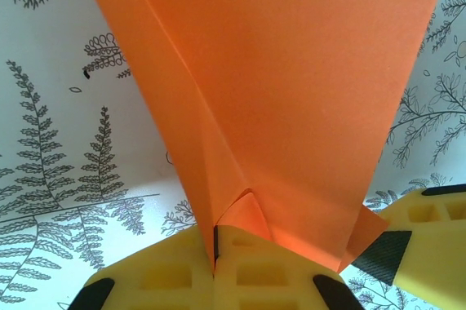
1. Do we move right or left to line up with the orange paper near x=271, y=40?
Hmm, right.
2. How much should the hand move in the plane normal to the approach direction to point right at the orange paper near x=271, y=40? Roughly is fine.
You'd move 0.02 meters to the right and 0.05 meters up.
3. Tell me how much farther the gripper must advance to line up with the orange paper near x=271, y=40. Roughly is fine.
About 0.02 meters, forward only.
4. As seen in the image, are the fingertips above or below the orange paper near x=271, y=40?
The fingertips appear below the orange paper near x=271, y=40 in the image.
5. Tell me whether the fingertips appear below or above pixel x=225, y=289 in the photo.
The fingertips appear above pixel x=225, y=289 in the photo.
